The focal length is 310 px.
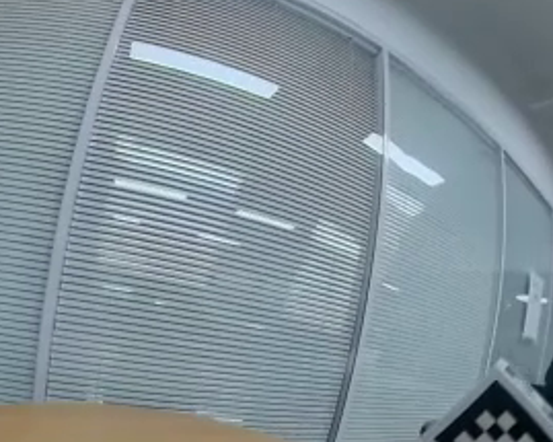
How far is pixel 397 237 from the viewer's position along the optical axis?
4.501 feet

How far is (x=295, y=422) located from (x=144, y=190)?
0.960 metres

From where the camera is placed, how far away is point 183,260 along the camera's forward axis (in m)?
0.912

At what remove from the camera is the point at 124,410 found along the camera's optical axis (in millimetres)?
618

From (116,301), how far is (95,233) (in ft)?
0.683

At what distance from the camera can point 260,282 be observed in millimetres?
1020

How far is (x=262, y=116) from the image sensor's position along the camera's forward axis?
1156 millimetres

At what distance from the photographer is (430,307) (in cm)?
142.3

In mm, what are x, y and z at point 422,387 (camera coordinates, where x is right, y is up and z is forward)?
(742, -738, 1331)

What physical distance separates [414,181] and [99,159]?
130.8 centimetres

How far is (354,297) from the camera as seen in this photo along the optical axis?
1.204 meters

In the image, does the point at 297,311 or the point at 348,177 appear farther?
the point at 348,177

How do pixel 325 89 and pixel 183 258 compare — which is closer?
pixel 183 258

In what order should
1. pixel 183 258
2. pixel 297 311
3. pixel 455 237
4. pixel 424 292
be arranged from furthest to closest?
1. pixel 455 237
2. pixel 424 292
3. pixel 297 311
4. pixel 183 258

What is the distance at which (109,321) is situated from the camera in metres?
0.764

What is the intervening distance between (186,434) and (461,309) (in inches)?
60.88

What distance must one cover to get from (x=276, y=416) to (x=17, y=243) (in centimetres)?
102.3

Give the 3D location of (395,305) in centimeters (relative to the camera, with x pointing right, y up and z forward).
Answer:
(52.0, -33.4, 130.5)

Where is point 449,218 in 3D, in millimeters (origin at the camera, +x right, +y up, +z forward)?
(875, 48, 1596)

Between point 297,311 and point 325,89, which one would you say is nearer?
point 297,311

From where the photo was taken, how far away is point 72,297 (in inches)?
28.76

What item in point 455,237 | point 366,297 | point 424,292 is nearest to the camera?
point 366,297

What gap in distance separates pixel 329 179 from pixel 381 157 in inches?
12.59
